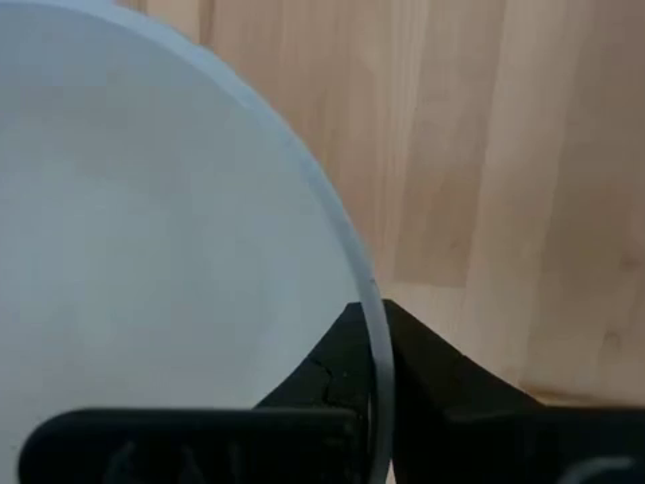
Question: From the camera's point of view, is the spot at pixel x=418, y=108 or the spot at pixel x=234, y=120 farther away?
Answer: the spot at pixel x=418, y=108

Question: Of the two, the spot at pixel x=583, y=311 and the spot at pixel x=50, y=408, which is closest to the camera?
Answer: the spot at pixel x=50, y=408

Question: Tell me the distance from the viewpoint to the spot at pixel x=532, y=96. A rough figure will do.
Answer: about 0.27 metres

Question: What's the range from the camera to the spot at pixel x=46, y=120? A rough figure will do.
Answer: about 0.11 metres

Question: Determine the distance from the spot at pixel x=50, y=408 to the spot at pixel x=532, y=96. A rough figure will do.
Answer: about 0.29 metres

Question: What's the camera's distance to the spot at pixel x=125, y=245? A rough figure will do.
Answer: about 0.13 metres

